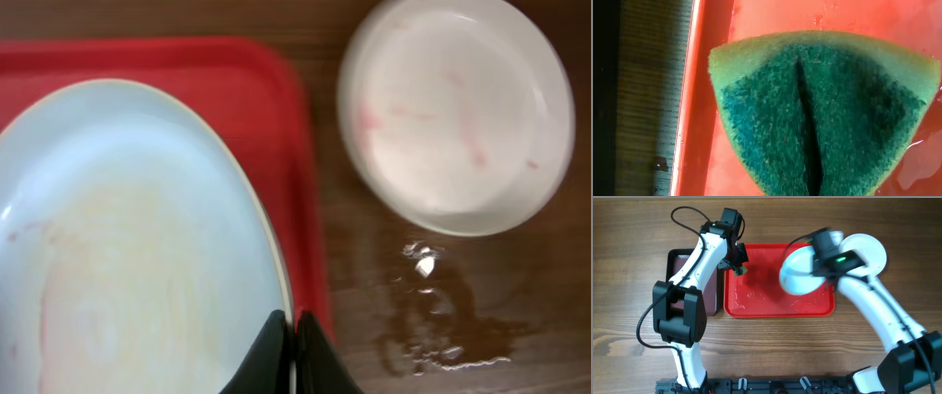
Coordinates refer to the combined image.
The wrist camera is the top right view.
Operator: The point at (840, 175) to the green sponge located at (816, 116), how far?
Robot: approx. 1.5cm
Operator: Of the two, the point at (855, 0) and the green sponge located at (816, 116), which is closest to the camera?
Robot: the green sponge located at (816, 116)
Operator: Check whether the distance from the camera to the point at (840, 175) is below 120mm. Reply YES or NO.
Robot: YES
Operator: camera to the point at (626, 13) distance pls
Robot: approx. 14.9cm
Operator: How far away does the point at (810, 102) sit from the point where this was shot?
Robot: approx. 7.7cm
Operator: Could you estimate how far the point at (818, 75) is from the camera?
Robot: approx. 7.7cm
